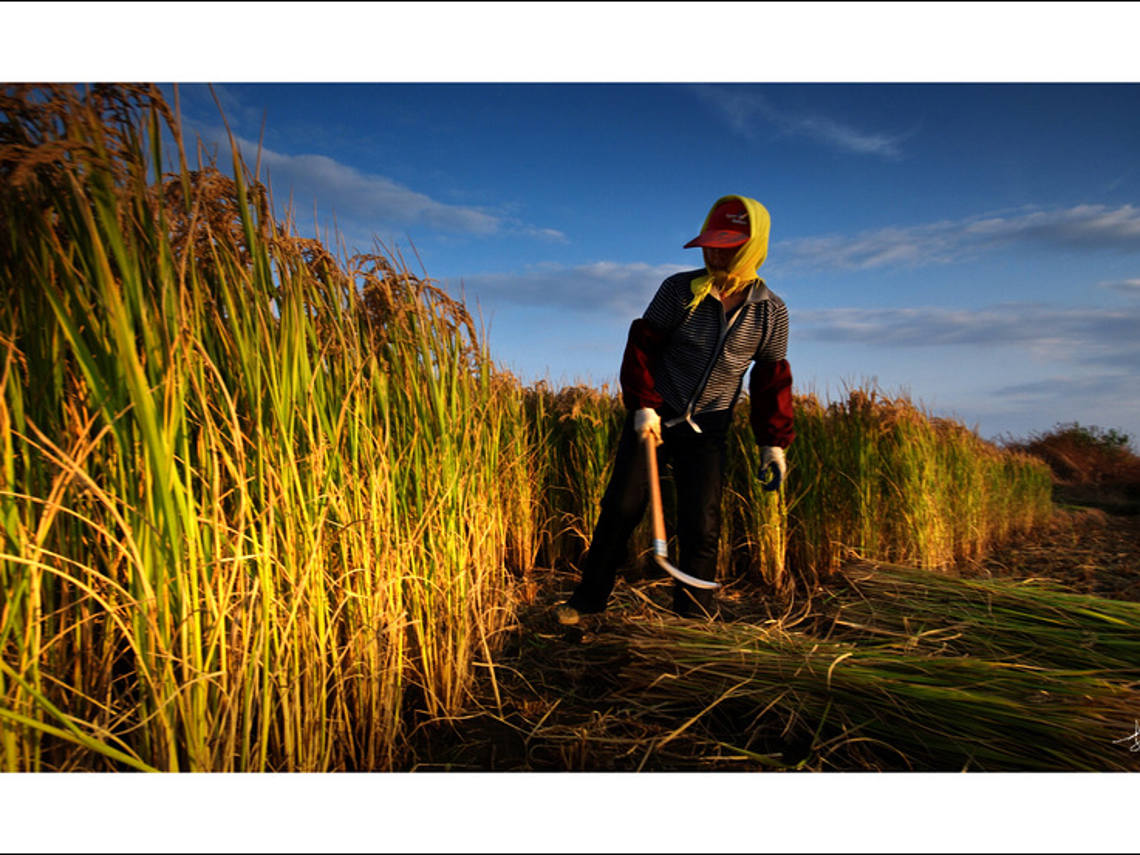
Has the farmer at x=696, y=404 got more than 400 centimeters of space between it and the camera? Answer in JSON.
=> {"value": false}
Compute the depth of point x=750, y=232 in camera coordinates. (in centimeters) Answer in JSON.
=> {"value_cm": 228.6}
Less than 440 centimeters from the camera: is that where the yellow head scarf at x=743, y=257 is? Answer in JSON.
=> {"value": true}
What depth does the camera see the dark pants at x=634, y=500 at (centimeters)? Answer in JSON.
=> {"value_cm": 248.0}
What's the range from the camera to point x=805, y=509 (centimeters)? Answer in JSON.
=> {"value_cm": 354.7}
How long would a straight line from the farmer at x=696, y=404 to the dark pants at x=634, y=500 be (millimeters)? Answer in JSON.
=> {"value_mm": 423}
